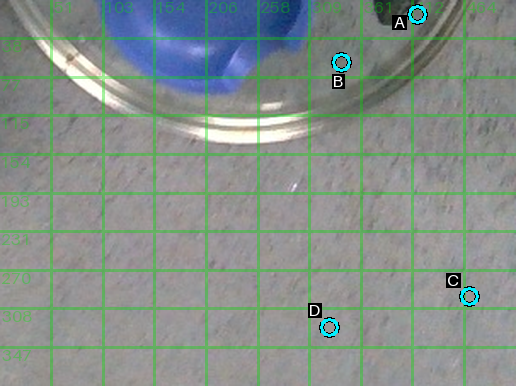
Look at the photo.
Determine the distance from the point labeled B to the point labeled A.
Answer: It comes to 3.2cm.
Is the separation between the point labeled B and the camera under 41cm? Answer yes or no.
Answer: yes
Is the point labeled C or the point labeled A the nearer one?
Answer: The point labeled A is nearer.
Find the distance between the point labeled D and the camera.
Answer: I'd estimate 37.4cm.
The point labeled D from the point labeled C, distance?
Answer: Straight line: 7.4cm.
